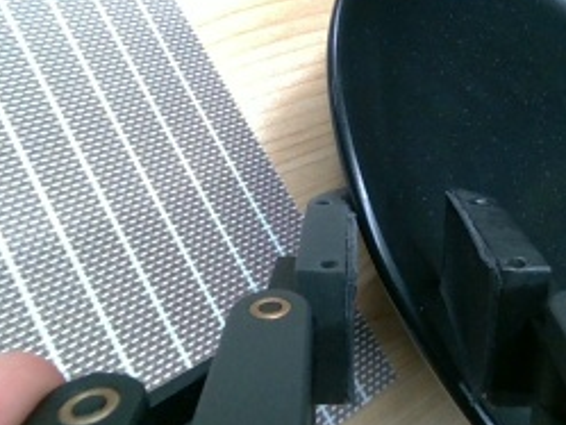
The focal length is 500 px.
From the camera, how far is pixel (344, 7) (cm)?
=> 13.5 cm
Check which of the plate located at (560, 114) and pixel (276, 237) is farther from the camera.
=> The plate located at (560, 114)
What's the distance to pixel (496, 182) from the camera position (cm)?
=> 16.4 cm
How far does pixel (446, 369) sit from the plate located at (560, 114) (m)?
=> 0.144 m
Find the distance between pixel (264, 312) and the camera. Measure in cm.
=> 7.4 cm
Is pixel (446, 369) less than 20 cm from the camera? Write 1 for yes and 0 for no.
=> 1
